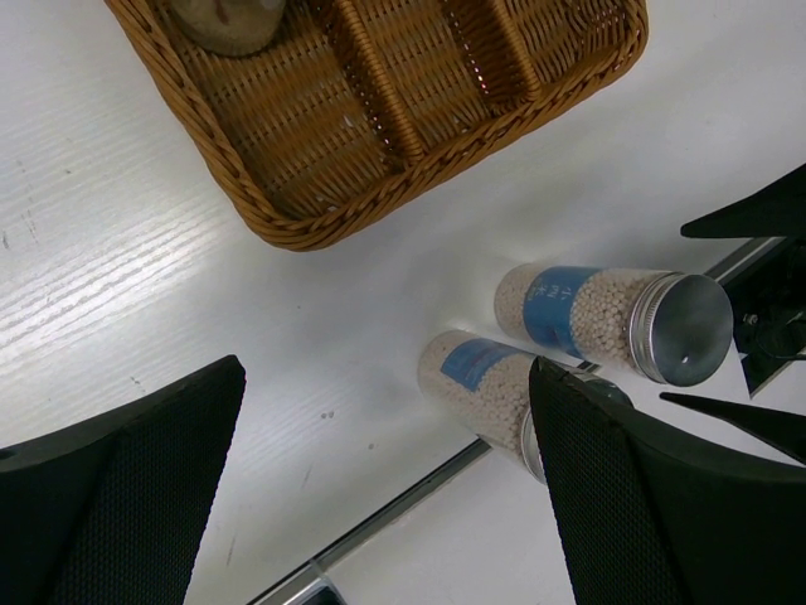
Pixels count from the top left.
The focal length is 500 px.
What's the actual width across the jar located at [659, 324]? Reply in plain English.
About 5.6 centimetres across.

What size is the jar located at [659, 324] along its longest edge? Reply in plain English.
Around 15.4 centimetres long.

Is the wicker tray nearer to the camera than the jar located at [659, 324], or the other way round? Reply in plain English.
The jar is closer.

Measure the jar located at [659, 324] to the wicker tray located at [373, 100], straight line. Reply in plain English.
It comes to 20.1 centimetres.

